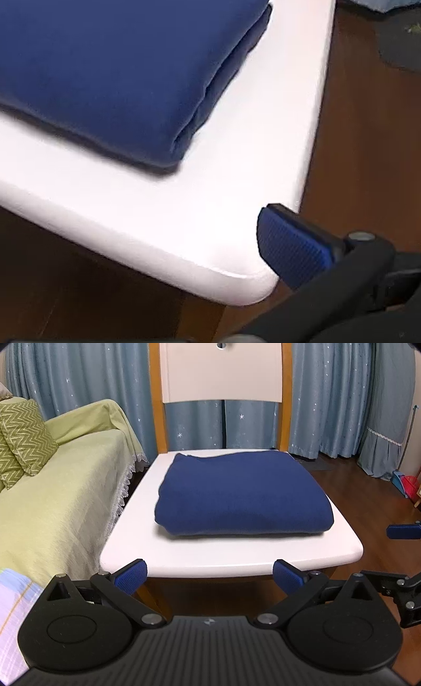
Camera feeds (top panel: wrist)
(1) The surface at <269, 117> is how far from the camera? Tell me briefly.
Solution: The depth of the surface at <269, 117> is 30.5 cm.
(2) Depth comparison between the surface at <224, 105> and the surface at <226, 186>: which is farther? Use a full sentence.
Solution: Comparing the surface at <226, 186> and the surface at <224, 105>, the more distant object is the surface at <224, 105>.
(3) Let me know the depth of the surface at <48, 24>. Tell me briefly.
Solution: The depth of the surface at <48, 24> is 25.3 cm.
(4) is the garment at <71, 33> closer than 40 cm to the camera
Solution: Yes.
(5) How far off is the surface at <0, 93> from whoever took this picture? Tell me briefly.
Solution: The scene depth at the surface at <0, 93> is 25.6 cm.
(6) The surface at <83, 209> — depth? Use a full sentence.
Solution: In this image, the depth of the surface at <83, 209> is roughly 23.6 cm.
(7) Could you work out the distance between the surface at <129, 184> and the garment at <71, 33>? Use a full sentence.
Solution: The distance from the surface at <129, 184> to the garment at <71, 33> is 8.8 cm.
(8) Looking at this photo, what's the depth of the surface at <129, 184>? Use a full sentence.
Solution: Along the camera's viewing axis, the surface at <129, 184> is 25.2 cm out.
